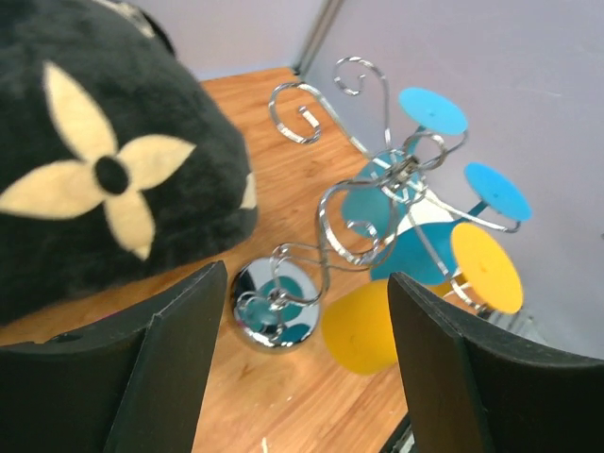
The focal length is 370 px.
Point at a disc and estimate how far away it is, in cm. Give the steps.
Pixel: (432, 110)
Edge pixels: (401, 91), (464, 131)
Apparent size = √((464 − 401)² + (131 − 91)²) = 75 px
Physical size ≈ 7.4 cm
Distance = focal length × physical size / apparent size = 370 × 7.4 / 75 = 36.5 cm
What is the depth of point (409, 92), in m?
0.379
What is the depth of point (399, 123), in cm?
82.8
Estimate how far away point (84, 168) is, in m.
0.311
